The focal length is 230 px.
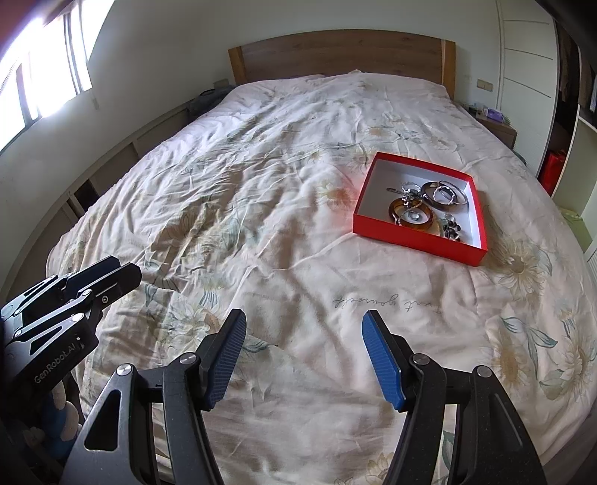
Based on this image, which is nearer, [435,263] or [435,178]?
[435,263]

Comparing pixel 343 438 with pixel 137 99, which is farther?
pixel 137 99

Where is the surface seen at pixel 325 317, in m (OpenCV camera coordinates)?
(0.025, 0.074, 0.263)

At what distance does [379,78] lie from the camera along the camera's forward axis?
108.5 centimetres

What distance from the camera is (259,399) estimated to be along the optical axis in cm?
20.3

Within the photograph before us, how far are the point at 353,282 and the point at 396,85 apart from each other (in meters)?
1.423

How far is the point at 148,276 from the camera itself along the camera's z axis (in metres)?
0.304

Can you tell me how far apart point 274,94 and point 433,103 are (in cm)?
95.7

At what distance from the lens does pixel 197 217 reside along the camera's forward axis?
1.350ft

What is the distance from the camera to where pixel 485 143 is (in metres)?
0.525

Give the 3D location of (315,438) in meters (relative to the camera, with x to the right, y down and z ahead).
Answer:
(0.011, 0.178, 0.170)

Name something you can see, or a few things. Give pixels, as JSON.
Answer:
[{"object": "window", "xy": [45, 82]}, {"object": "amber bangle", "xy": [410, 220]}]

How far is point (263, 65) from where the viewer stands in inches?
56.51

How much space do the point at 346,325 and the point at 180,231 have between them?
1.100ft

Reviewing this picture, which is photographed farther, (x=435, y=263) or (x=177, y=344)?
(x=435, y=263)

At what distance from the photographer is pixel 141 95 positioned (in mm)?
1081

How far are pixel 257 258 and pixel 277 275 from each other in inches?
1.81

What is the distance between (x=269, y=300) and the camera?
10.96 inches
